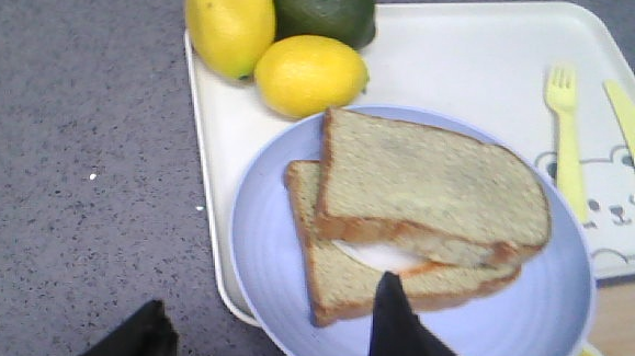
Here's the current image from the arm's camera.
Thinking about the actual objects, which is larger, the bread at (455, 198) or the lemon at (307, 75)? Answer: the bread
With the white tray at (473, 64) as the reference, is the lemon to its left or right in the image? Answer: left
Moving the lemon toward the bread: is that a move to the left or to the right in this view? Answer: right
